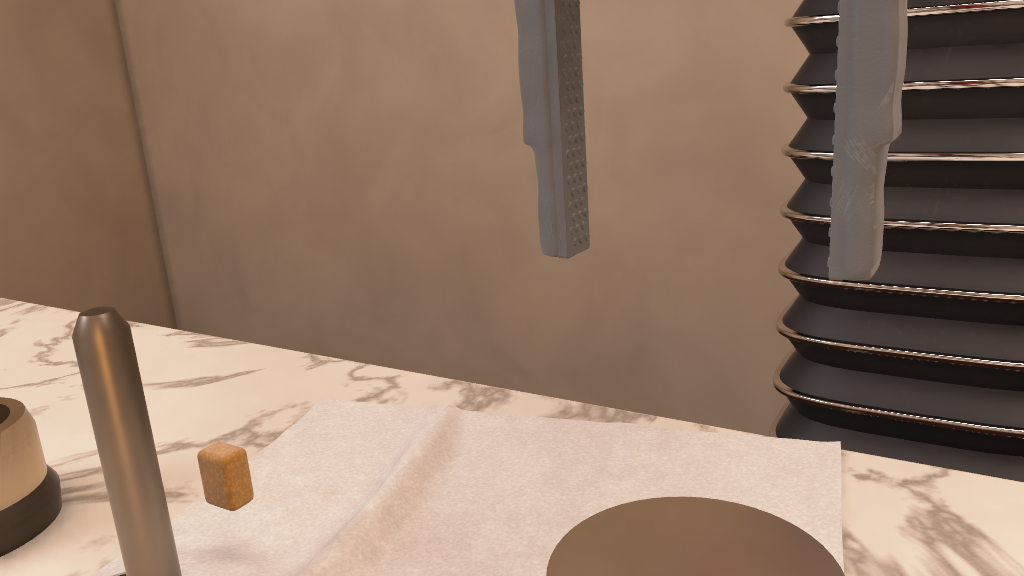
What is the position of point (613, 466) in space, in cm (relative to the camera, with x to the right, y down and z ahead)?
(7.2, 12.7, 58.0)

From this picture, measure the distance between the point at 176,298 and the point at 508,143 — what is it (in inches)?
69.59

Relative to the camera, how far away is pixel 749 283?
2.048 meters

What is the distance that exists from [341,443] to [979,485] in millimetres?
455

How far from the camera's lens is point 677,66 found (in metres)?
1.995

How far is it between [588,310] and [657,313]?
209 mm

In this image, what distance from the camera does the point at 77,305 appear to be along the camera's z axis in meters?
3.016

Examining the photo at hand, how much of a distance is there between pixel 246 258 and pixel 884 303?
255.9 centimetres

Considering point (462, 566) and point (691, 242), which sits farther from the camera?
point (691, 242)

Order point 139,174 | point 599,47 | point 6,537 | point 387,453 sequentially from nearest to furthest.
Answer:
point 6,537
point 387,453
point 599,47
point 139,174

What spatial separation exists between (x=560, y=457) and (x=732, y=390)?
165.0 centimetres

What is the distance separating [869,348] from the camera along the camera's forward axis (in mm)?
903

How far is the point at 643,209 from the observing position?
2145 mm

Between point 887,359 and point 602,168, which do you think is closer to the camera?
point 887,359

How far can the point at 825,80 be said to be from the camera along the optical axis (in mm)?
873

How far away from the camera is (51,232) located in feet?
9.549

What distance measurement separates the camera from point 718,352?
2.142 meters

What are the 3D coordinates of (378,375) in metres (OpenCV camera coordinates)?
(-0.129, 0.084, 0.786)

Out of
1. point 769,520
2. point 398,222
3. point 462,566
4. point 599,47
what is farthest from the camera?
point 398,222

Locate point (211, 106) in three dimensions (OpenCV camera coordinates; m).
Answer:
(-1.075, -0.649, 2.914)

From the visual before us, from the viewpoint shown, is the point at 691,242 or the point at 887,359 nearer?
the point at 887,359

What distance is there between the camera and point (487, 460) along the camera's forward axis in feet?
1.982

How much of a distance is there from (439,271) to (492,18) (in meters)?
0.784
